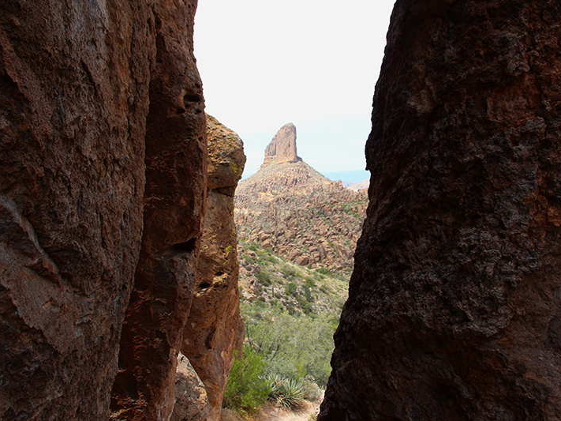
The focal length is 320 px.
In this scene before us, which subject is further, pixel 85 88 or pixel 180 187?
pixel 180 187

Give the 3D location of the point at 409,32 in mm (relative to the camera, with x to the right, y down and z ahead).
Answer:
(1120, -1541, 2758)

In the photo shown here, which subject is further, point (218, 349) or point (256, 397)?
point (256, 397)

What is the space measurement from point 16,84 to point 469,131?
261 cm

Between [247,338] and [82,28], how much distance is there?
47.4 ft

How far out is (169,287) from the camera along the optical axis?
375 cm

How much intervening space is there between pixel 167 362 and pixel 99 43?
3.32 m

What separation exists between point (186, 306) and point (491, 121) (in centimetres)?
363

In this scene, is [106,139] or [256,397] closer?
[106,139]

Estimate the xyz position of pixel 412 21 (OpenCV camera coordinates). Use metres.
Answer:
(1.13, -1.61, 2.71)

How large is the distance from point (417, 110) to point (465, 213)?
3.04ft

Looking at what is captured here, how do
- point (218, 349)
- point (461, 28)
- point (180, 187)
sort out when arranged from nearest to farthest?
point (461, 28) → point (180, 187) → point (218, 349)

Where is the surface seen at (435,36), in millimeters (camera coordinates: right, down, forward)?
(1219, -1358, 2477)

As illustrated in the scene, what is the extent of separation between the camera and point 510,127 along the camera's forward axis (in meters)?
2.00

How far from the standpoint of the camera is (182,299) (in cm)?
386

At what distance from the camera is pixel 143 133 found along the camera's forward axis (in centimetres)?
306

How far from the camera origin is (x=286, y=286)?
1063 inches

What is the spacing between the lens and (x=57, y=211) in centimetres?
191

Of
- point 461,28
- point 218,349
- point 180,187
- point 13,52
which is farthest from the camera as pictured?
point 218,349

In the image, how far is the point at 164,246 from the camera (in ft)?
12.5

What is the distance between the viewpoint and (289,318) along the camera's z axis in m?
16.4

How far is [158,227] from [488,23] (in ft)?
11.6

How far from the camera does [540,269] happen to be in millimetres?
1902
